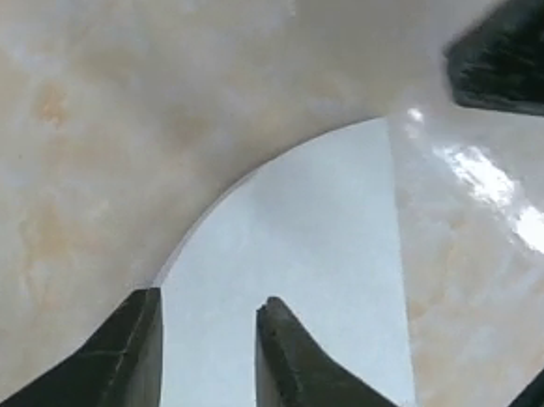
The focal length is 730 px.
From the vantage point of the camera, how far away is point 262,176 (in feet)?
0.90

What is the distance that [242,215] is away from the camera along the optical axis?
0.27 m

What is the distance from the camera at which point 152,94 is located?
26.7 cm

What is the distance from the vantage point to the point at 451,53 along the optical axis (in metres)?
0.15

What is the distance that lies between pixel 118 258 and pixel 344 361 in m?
0.10

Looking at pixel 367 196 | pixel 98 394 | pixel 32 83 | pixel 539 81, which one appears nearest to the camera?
pixel 98 394

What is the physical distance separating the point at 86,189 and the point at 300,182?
0.08m

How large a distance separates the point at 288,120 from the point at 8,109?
103mm

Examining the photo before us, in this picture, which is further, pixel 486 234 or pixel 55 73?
pixel 486 234

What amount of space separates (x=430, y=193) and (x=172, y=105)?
103 mm

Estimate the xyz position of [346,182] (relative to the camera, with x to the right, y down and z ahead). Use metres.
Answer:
(0.028, -0.008, 0.280)

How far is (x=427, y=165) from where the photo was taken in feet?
0.93

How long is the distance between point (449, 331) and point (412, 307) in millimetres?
18

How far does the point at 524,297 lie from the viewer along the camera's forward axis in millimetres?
293

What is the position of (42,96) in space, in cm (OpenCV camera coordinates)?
(-8.4, -3.9, 26.1)

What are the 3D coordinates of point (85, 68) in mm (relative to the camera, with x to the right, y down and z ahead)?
(-68, -50, 263)

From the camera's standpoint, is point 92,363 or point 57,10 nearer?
point 92,363

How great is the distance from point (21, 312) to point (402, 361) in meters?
0.15

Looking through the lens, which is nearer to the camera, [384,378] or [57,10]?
[57,10]

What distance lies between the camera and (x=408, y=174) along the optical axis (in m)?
0.28

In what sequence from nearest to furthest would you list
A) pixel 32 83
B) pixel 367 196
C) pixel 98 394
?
pixel 98 394 → pixel 32 83 → pixel 367 196

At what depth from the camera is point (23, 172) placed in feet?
0.86

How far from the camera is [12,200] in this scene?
261mm
